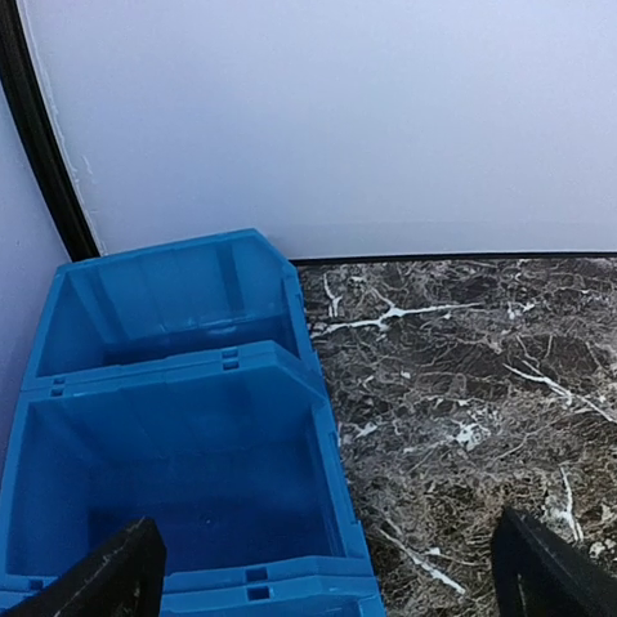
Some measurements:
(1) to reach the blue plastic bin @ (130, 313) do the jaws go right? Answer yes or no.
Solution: No.
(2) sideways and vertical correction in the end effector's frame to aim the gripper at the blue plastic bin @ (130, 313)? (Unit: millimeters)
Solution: 203 mm left and 95 mm down.
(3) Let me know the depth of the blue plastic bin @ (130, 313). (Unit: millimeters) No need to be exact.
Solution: Approx. 439 mm.
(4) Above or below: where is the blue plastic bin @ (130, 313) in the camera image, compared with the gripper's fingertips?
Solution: Above.
